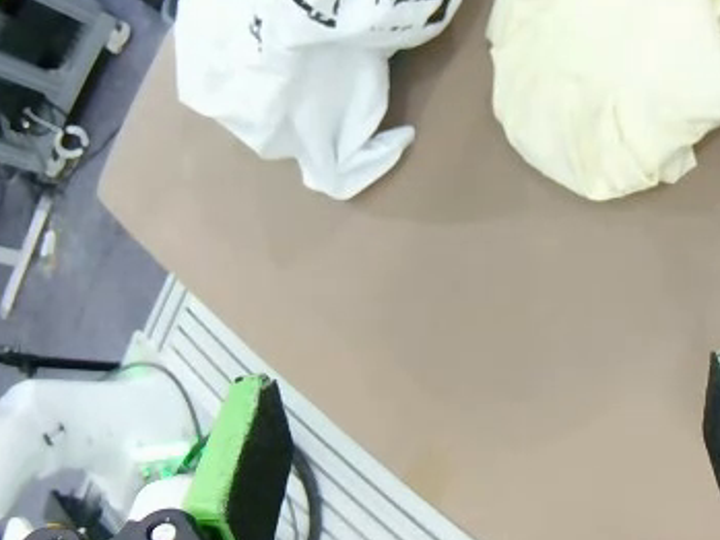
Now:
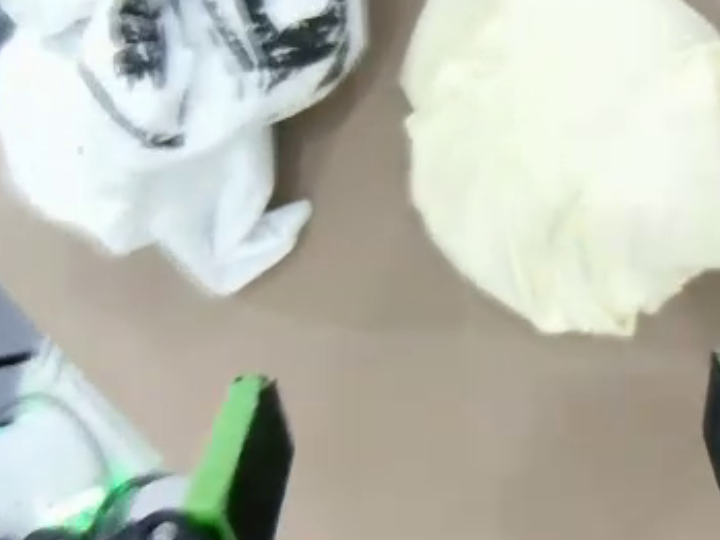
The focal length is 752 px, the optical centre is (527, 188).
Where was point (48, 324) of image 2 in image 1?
[176, 260]
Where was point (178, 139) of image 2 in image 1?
[332, 22]
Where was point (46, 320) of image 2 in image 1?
[174, 256]
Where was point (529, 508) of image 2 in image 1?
[577, 360]
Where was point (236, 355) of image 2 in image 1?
[341, 255]
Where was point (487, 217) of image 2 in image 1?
[548, 108]
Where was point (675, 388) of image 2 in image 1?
[695, 243]
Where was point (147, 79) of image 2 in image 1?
out of view
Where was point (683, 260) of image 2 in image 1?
[689, 114]
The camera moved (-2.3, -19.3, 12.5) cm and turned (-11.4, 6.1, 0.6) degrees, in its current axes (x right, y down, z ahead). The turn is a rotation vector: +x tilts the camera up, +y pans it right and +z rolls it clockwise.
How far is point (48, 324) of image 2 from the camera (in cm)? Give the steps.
Match in image 1: (176, 260)
Lens distortion: too large to triangulate
Depth ≈ 60.2 cm
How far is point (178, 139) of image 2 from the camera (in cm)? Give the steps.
Match in image 1: (332, 22)
Lens distortion: too large to triangulate
Depth ≈ 34.8 cm
